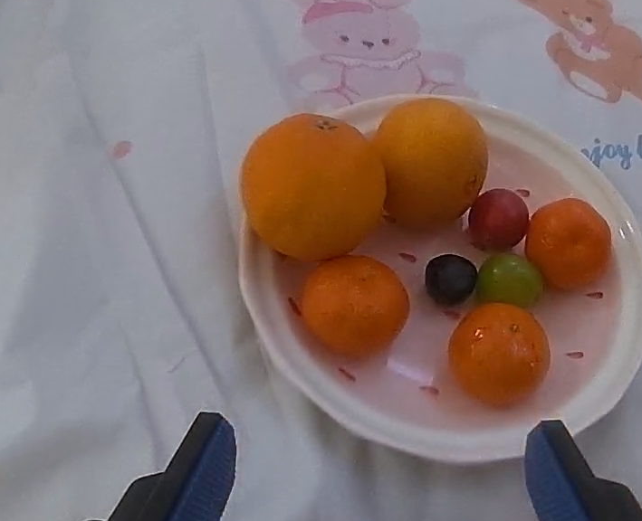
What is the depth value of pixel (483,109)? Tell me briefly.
Its depth is about 29.5 cm.

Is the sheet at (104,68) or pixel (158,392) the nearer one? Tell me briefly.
Pixel (158,392) is closer.

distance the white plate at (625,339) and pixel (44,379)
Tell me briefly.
About 25.4 cm, straight-line.

